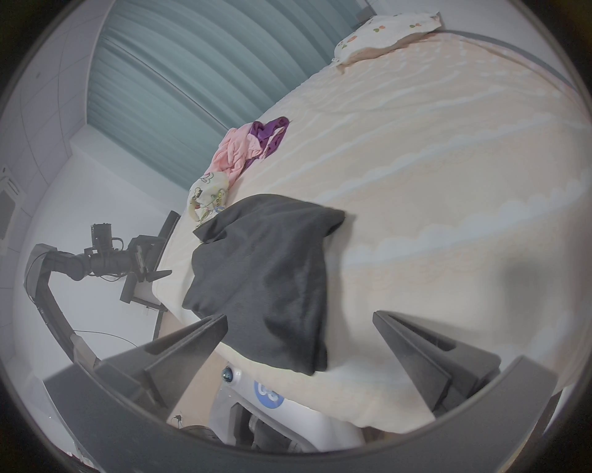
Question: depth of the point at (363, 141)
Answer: approx. 166 mm

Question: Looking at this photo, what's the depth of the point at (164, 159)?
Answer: approx. 1847 mm

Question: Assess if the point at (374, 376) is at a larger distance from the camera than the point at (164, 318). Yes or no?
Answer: no

